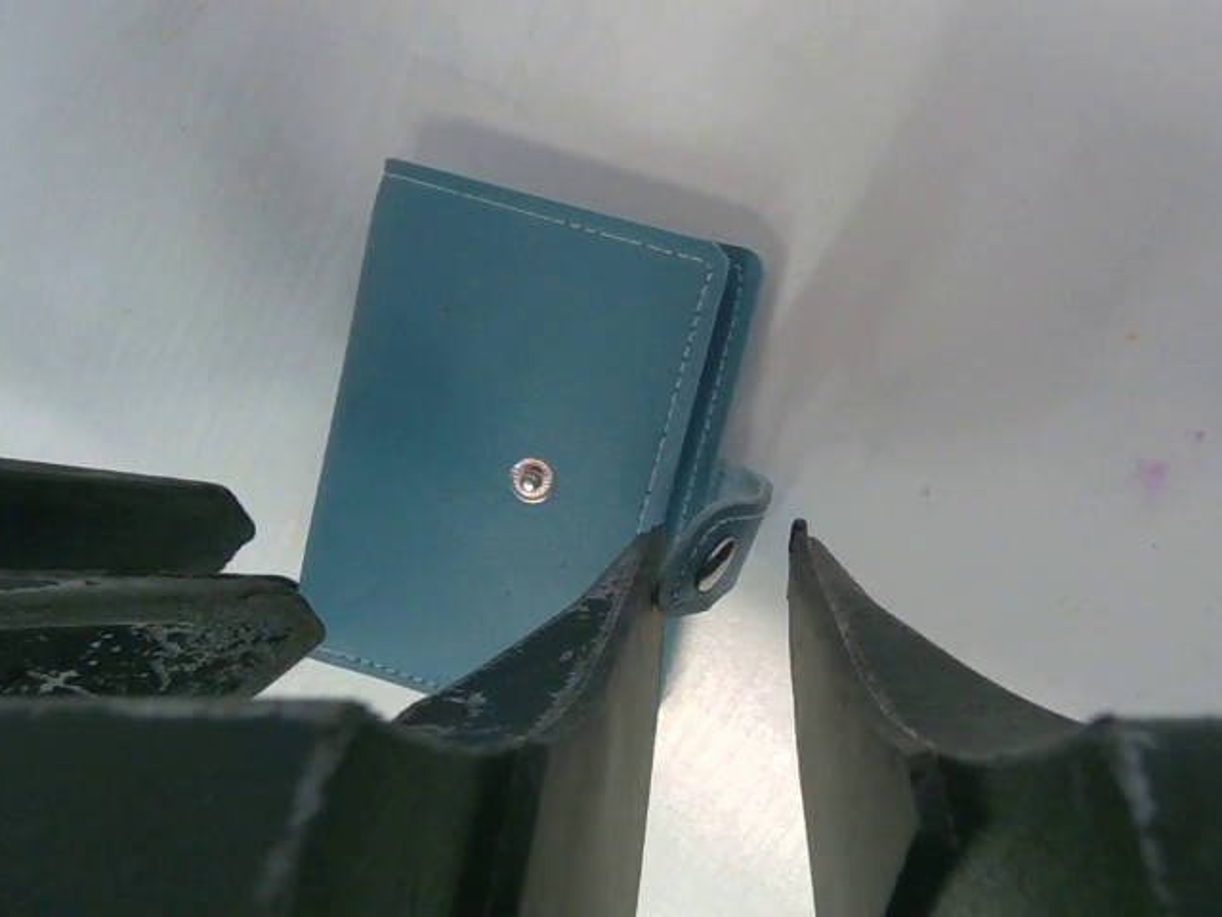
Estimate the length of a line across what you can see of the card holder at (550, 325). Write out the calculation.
True span ≈ 9.0 cm
Opposite edges: (335, 410), (768, 496)
Span in the image = √((768 - 335)² + (496 - 410)²) = 441 px
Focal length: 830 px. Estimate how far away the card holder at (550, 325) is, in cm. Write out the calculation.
Depth = focal length · true span / span in the image = 830 · 9.0 / 441 = 16.9 cm
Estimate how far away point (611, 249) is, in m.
0.160
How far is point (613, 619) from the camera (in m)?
0.100
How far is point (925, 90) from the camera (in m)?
0.157
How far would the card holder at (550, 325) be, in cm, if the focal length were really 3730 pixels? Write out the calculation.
Depth = focal length · true span / span in the image = 3730 · 9.0 / 441 = 76.1 cm
